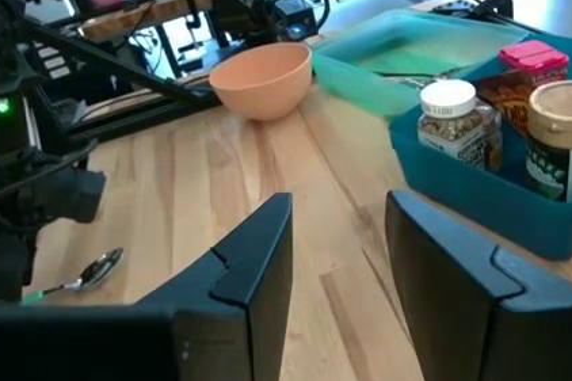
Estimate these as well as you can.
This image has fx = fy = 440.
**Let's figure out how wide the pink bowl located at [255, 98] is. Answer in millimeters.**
Approximately 148 millimeters.

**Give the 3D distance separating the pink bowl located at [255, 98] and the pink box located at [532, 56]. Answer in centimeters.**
32.9 centimeters

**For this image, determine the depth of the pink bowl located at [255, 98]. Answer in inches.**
Around 23.0 inches.

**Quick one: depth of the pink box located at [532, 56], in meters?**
0.443 meters or so.

